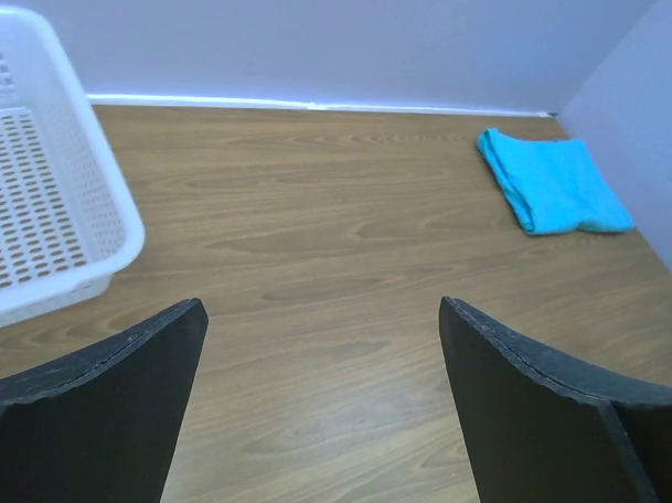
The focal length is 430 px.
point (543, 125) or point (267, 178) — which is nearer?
point (267, 178)

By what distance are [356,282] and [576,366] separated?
1.431 ft

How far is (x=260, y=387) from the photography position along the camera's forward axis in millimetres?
419

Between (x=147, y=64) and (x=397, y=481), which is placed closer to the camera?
(x=397, y=481)

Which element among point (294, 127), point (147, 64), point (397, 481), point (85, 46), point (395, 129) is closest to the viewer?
point (397, 481)

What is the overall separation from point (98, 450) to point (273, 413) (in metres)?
0.345

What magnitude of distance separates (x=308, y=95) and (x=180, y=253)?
34.1 cm

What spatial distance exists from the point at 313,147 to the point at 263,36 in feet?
0.515

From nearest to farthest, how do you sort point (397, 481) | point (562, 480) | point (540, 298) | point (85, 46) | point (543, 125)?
1. point (562, 480)
2. point (397, 481)
3. point (85, 46)
4. point (540, 298)
5. point (543, 125)

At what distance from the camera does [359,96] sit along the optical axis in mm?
708

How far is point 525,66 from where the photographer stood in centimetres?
77.3

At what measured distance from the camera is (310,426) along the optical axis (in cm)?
41.2

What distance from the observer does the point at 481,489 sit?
4.22 inches

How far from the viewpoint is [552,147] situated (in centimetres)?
75.5

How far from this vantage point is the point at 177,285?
0.451 metres

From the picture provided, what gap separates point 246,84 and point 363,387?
44.8 cm

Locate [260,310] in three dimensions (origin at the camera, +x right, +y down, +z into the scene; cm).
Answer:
(-8.0, 6.3, 46.3)

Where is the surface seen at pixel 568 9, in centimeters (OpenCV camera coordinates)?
(37.3, -38.8, 69.0)

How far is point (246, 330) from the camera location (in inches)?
17.58

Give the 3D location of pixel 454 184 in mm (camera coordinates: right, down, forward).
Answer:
(185, -105, 678)

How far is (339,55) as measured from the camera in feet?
2.070

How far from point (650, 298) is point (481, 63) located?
468 millimetres
